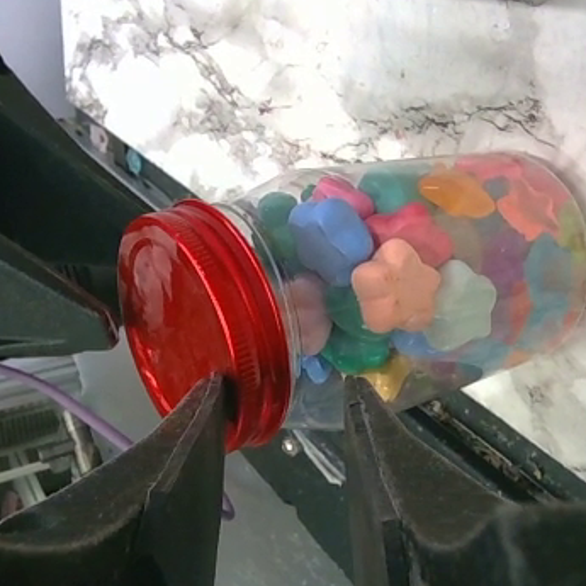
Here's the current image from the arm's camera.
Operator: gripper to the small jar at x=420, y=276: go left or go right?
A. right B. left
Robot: A. right
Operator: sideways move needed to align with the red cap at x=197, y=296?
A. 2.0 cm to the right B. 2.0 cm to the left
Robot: B. 2.0 cm to the left
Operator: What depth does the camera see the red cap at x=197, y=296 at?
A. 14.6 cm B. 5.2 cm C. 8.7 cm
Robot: A. 14.6 cm
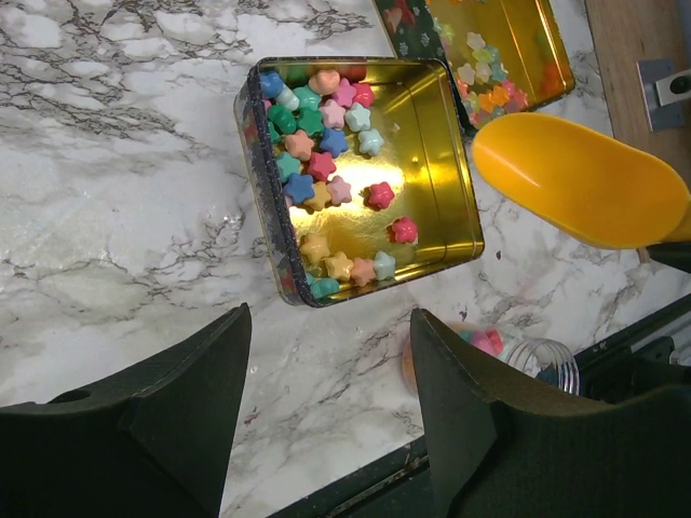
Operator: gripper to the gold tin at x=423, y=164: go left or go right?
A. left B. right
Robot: B. right
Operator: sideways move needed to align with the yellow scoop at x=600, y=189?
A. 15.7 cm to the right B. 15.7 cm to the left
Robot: A. 15.7 cm to the right
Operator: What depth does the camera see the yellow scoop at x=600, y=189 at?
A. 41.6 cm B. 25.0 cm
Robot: B. 25.0 cm
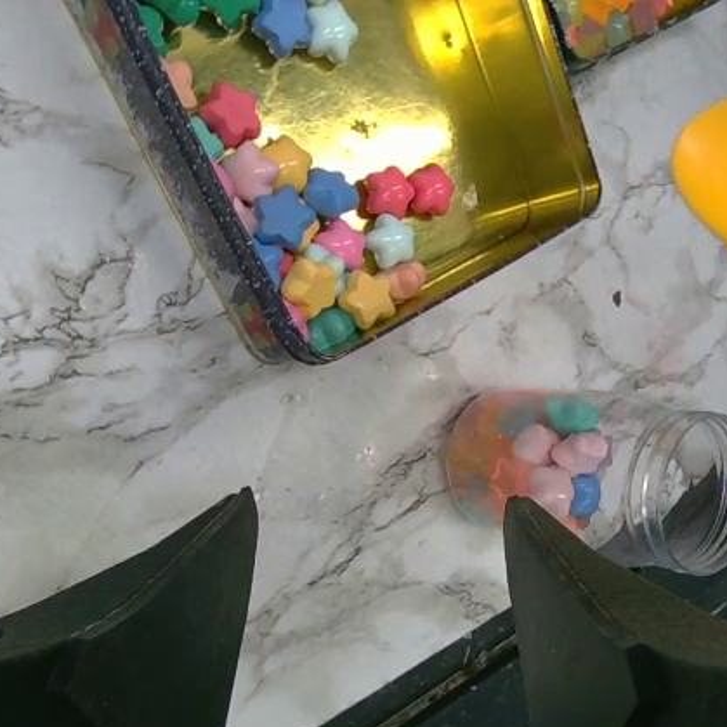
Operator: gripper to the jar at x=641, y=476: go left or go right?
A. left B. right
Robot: B. right
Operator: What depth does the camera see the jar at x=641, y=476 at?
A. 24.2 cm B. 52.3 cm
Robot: A. 24.2 cm
